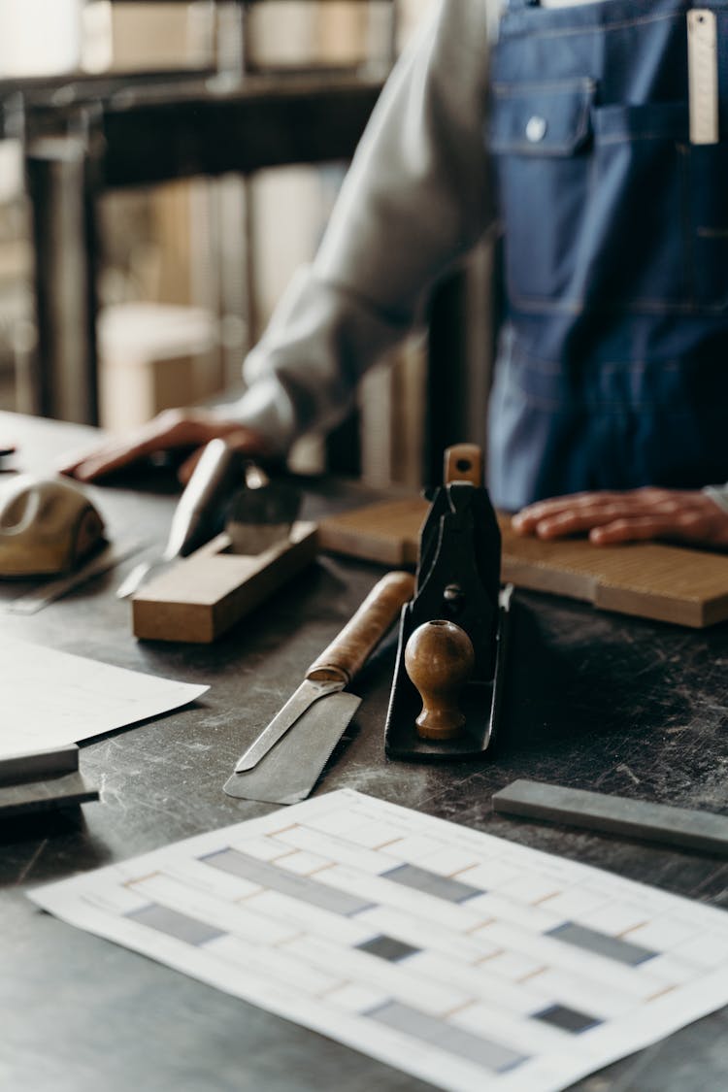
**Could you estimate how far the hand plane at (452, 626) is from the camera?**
about 1194mm

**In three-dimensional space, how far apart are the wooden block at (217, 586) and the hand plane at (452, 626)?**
about 238mm

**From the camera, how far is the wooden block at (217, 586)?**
about 1382mm

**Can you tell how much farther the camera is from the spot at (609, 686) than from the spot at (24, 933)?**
about 258mm

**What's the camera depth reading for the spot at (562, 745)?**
about 1196mm

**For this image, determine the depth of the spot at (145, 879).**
about 1055mm

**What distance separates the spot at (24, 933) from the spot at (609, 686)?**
about 418mm

